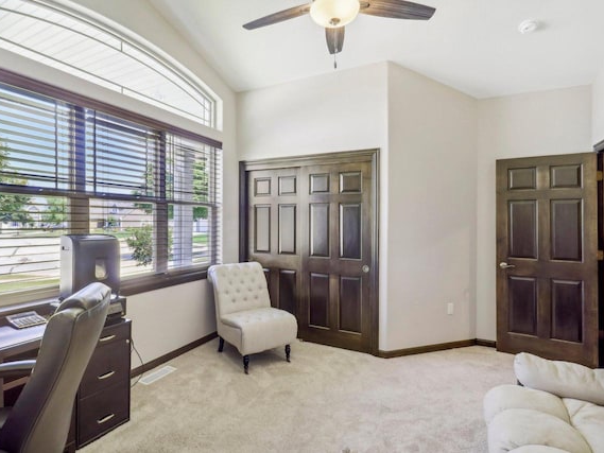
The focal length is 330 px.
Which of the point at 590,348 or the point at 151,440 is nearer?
the point at 151,440

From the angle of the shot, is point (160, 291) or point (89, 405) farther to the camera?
point (160, 291)

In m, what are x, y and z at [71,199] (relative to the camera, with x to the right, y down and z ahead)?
(-1.73, -0.20, 2.43)

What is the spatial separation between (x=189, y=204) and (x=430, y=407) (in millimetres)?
2887

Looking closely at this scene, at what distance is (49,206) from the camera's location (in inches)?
90.8

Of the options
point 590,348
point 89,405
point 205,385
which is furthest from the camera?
point 590,348

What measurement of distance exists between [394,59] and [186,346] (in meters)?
3.63

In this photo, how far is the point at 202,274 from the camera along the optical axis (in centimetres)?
365

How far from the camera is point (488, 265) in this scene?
3.80 m

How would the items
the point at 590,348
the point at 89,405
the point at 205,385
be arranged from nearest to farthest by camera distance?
the point at 89,405 < the point at 205,385 < the point at 590,348

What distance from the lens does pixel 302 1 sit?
8.78 feet

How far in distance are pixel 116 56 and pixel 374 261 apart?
3.05 metres

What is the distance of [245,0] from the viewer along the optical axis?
2746mm

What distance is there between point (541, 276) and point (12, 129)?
4713 millimetres

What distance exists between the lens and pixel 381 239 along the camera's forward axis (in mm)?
3433

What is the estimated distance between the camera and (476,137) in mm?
3831

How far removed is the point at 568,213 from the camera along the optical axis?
340 centimetres

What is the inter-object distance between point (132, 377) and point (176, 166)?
2.03m

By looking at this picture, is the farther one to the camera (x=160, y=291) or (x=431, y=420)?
(x=160, y=291)

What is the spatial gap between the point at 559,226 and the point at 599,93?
1285 millimetres

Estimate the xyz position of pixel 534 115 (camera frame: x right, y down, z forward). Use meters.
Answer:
(2.47, -1.19, 3.61)

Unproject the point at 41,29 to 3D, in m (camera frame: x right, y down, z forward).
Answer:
(-1.85, -1.41, 2.29)

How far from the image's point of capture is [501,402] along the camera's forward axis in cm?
181
